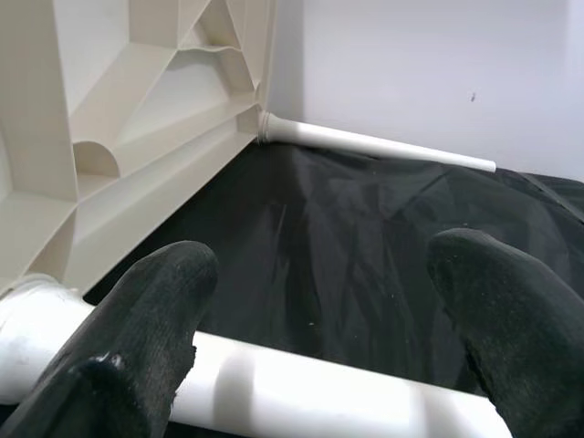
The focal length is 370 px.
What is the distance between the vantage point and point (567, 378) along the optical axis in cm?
5.6

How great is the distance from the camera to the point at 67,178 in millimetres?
179

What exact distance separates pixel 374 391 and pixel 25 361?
14.6 centimetres

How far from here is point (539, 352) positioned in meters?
0.061

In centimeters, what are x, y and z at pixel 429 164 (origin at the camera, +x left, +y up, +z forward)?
(-23.6, 8.5, 62.4)

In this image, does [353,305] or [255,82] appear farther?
[255,82]

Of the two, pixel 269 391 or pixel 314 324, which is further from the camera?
pixel 314 324

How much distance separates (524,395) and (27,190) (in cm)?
21.3

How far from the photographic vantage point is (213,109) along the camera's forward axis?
442 millimetres

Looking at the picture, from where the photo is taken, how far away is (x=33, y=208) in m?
0.178

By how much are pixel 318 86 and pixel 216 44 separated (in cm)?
27.2

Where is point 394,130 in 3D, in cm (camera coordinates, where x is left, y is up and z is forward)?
(-18.3, 14.8, 64.5)

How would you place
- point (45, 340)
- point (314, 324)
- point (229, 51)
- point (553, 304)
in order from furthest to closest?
1. point (229, 51)
2. point (314, 324)
3. point (45, 340)
4. point (553, 304)

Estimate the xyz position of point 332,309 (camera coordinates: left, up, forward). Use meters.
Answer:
(-0.031, -0.070, 0.269)

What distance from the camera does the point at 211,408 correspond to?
16.0 centimetres

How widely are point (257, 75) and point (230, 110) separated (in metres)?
0.106

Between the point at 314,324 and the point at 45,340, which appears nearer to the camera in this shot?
the point at 45,340

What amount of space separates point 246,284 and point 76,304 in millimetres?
133

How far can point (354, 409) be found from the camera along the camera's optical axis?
0.524ft

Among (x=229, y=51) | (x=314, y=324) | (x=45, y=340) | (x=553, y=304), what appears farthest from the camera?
(x=229, y=51)

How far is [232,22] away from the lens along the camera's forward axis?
38.4 centimetres

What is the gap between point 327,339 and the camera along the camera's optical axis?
240 millimetres

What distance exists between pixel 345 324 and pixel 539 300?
0.202 m
